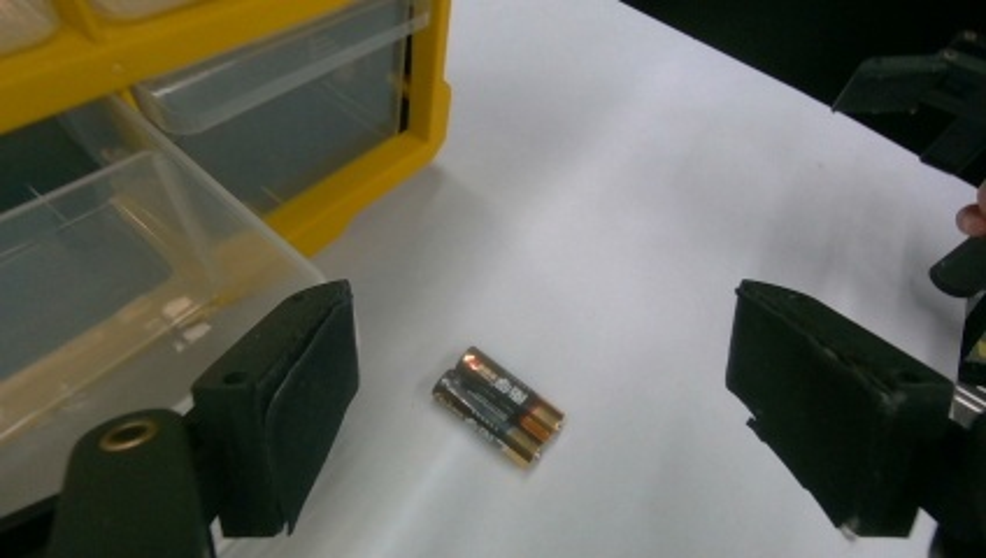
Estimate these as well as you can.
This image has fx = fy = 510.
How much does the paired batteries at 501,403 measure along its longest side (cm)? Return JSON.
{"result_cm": 4.9}
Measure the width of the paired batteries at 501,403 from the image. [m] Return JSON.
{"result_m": 0.028}
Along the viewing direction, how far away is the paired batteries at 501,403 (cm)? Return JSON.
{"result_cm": 20.6}
